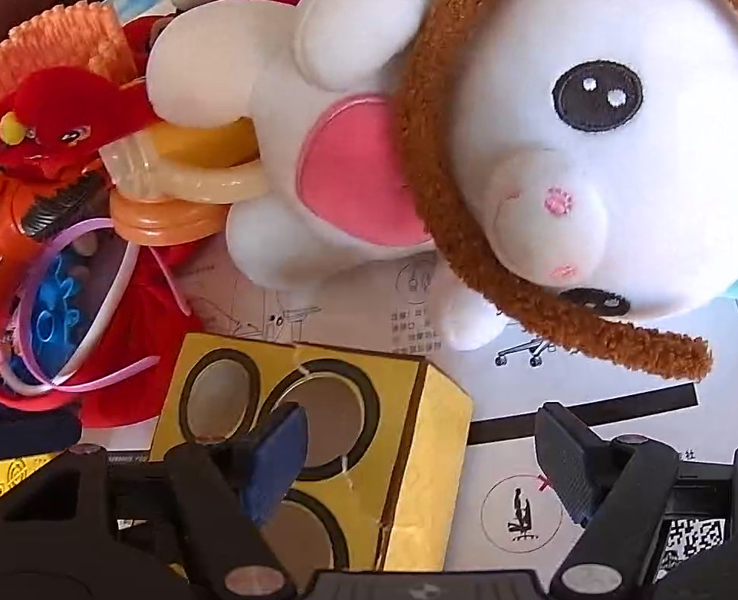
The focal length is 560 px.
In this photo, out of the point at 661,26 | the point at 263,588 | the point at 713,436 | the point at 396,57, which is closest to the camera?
the point at 263,588

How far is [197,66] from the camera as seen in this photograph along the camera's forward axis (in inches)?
7.55

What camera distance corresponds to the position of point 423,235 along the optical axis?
20.7 centimetres

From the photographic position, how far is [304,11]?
0.149m

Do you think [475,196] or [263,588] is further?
[475,196]

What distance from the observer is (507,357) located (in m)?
0.231

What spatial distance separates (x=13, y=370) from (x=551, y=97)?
0.347 m

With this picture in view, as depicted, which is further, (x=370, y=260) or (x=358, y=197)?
(x=370, y=260)

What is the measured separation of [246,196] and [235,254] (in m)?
0.027

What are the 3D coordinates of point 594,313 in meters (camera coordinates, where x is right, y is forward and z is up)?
(0.071, 0.172, -0.005)

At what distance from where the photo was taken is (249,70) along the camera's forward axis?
194 mm

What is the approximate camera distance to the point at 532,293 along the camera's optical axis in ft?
0.550

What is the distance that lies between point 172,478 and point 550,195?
11.0 centimetres

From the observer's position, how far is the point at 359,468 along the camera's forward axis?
165 mm

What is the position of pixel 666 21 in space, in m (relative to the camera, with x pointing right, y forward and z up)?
(0.076, 0.122, 0.073)

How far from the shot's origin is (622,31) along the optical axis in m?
0.127

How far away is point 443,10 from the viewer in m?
0.146

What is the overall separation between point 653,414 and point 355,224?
13.4 centimetres

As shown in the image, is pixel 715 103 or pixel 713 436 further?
pixel 713 436

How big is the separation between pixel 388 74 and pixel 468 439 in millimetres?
140

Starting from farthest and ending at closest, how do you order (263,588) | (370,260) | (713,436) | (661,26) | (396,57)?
(370,260)
(713,436)
(396,57)
(661,26)
(263,588)

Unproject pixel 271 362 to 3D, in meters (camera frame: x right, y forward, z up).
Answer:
(-0.031, 0.176, -0.019)

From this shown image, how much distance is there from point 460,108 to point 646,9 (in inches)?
2.41
